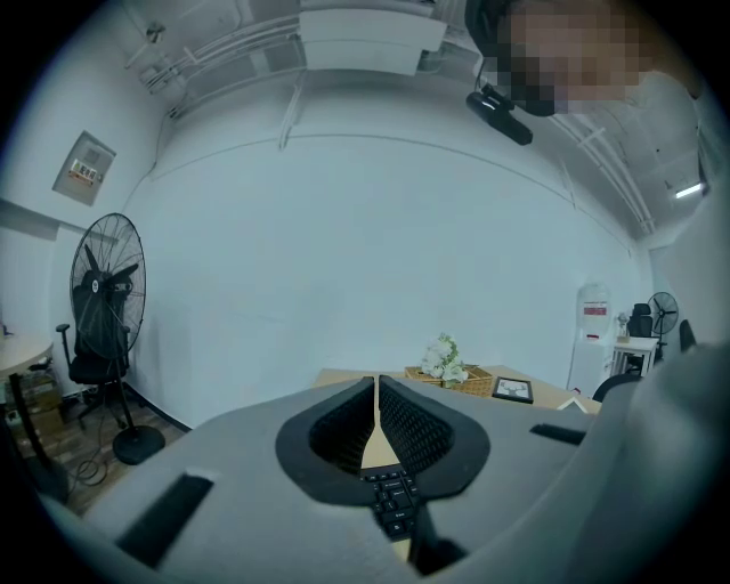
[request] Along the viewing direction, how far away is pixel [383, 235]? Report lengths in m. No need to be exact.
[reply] 0.83 m
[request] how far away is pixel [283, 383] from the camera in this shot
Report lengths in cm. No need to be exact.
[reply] 76 cm
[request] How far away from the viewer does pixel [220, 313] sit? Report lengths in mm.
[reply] 769 mm
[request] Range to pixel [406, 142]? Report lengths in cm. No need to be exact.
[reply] 89 cm
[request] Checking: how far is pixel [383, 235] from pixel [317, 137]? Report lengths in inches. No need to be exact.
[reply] 33 in
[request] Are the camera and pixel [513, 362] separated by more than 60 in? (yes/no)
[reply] no
